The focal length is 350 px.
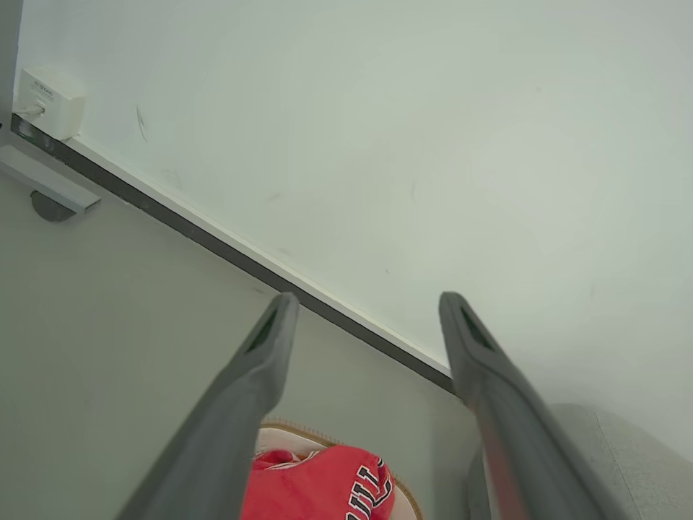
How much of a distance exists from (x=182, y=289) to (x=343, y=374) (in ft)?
1.21

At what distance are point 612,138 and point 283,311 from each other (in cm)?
66.7

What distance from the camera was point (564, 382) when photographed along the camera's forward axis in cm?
83.6

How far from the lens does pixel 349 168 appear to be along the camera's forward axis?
0.64 m

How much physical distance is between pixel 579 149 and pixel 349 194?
1.301 feet

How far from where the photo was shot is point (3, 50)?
1.565 ft

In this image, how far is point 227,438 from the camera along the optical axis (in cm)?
6.3

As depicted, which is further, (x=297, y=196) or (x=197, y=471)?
(x=297, y=196)

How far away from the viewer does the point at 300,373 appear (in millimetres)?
687

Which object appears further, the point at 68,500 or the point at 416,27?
the point at 416,27

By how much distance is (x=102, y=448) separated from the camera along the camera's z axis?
1.421ft

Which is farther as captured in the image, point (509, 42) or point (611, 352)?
point (611, 352)

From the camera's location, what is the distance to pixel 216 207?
72.9 centimetres

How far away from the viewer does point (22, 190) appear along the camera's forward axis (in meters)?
0.62

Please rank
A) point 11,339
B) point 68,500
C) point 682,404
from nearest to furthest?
1. point 68,500
2. point 11,339
3. point 682,404

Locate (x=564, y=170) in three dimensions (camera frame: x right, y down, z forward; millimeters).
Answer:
(372, -152, 586)

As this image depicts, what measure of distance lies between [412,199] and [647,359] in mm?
675

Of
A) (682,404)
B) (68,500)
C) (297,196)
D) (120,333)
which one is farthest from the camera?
(682,404)

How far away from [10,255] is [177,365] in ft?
0.99

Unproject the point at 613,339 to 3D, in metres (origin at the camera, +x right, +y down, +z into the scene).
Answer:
(0.598, 0.177, 0.747)

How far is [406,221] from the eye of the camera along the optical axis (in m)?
0.68

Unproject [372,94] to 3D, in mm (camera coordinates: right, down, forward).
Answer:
(42, -266, 575)

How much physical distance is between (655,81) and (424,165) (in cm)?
35.8
